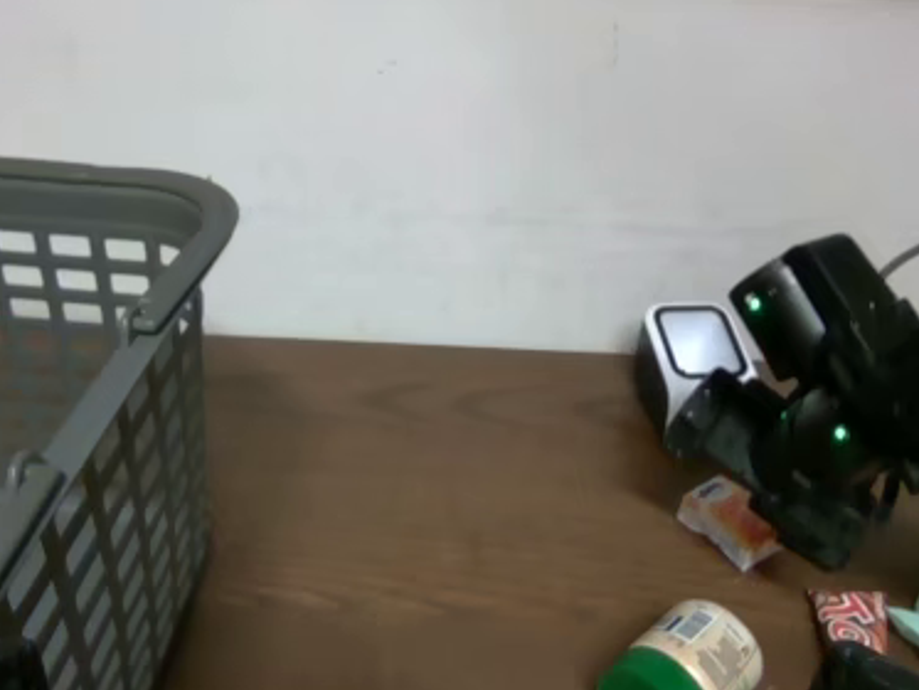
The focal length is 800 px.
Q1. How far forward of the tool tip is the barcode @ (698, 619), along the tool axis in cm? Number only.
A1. 30.7

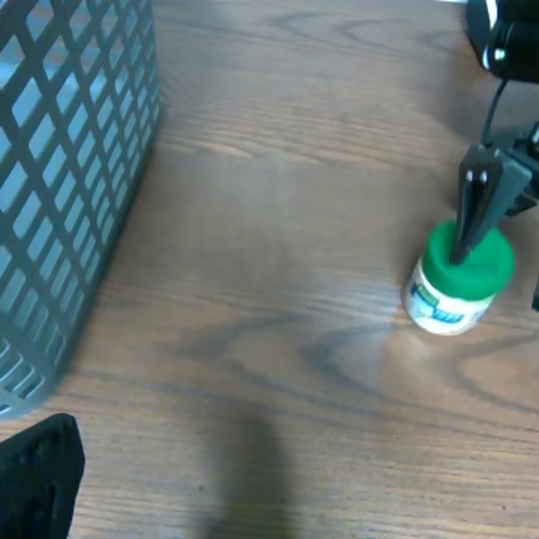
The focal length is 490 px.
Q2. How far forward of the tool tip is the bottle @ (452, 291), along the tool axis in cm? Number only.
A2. 23.9

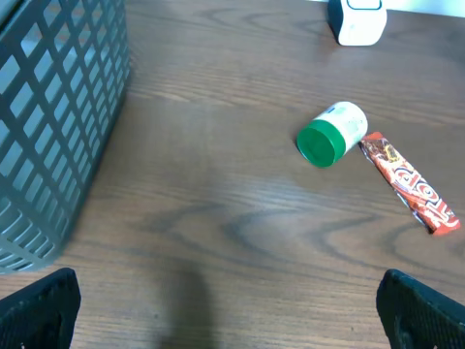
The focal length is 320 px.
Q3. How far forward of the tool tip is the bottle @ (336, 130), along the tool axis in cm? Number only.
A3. 33.3

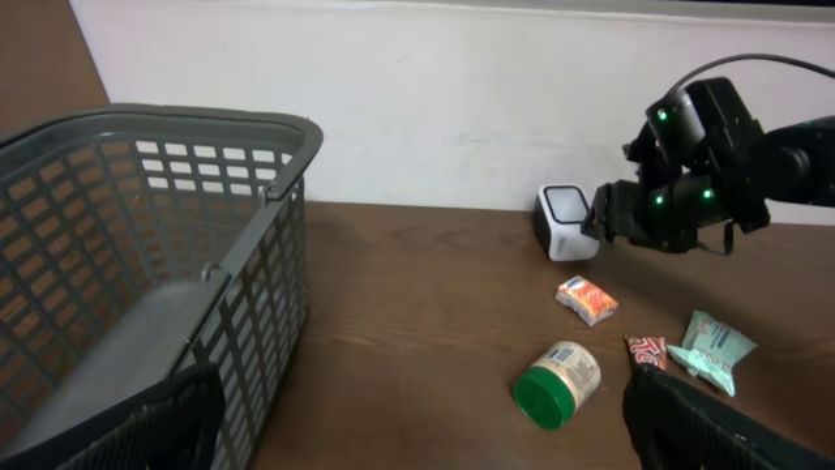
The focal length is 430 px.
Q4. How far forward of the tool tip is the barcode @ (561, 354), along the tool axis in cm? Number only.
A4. 30.4

